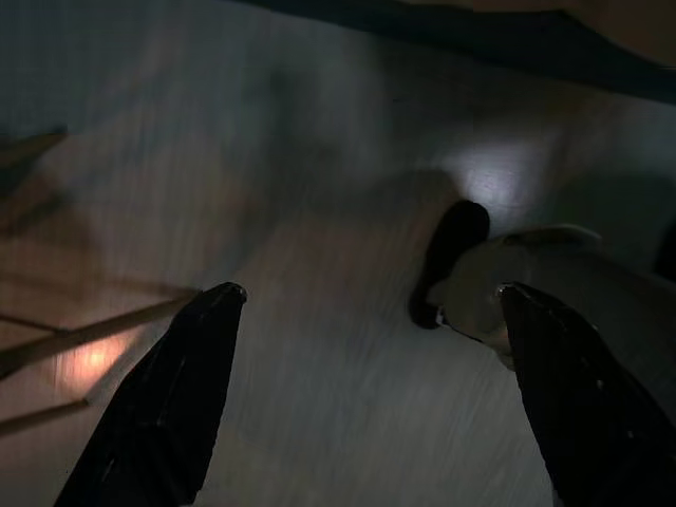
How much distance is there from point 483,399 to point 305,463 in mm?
310

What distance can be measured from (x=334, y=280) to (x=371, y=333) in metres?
0.10

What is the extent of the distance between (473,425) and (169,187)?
1.923ft

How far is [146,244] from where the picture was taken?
0.68 m

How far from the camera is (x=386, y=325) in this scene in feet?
2.10

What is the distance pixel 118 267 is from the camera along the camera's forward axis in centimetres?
69.2

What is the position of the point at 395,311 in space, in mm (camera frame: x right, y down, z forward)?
(79, 86, 633)

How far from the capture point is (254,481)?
2.428ft

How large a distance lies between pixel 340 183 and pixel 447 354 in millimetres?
295

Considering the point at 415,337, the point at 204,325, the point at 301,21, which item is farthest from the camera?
the point at 415,337

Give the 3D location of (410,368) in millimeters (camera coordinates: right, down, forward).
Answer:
(104, 174, 649)

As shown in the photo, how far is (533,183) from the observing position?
56.7 cm

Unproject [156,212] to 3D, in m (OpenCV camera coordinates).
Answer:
(-0.283, -0.061, 0.660)

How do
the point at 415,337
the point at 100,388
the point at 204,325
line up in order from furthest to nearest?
1. the point at 100,388
2. the point at 415,337
3. the point at 204,325

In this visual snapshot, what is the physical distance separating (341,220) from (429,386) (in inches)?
11.15

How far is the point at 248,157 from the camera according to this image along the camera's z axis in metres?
0.62

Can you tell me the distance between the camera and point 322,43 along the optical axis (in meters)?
0.57

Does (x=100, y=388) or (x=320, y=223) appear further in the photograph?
(x=100, y=388)

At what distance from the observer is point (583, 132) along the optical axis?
0.55m

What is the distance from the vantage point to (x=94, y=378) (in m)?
0.73

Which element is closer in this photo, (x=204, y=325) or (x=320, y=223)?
(x=204, y=325)

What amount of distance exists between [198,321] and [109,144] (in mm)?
673

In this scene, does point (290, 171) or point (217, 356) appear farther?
point (290, 171)
